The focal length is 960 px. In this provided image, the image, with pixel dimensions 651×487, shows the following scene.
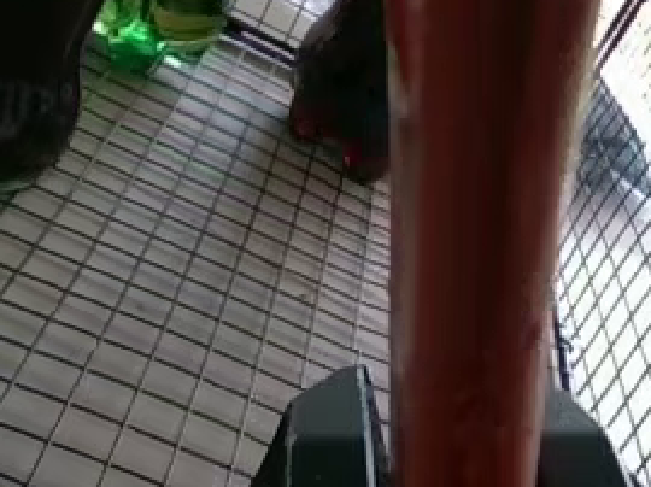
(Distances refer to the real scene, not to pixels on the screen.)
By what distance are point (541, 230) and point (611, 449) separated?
0.03m

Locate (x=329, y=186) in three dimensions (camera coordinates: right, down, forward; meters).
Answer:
(0.002, -0.019, 0.328)

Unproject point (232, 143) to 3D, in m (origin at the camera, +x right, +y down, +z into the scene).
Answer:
(-0.031, -0.034, 0.323)

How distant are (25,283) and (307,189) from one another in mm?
119

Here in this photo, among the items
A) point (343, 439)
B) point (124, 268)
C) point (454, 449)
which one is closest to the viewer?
point (454, 449)

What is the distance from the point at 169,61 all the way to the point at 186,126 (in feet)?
0.12

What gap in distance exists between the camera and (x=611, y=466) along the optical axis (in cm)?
7.1

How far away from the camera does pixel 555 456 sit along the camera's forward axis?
0.07 m

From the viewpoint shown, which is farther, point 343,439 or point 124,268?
point 124,268

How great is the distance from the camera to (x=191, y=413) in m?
0.21

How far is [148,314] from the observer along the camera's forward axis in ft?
0.78

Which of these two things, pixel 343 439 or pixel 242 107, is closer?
pixel 343 439

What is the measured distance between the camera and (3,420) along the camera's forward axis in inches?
7.45

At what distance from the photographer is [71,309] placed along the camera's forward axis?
225 mm

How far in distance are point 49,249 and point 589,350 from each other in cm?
16.8

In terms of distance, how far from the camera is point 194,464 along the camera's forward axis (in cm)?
20.2

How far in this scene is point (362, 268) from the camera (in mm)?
297

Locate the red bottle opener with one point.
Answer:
(497, 213)
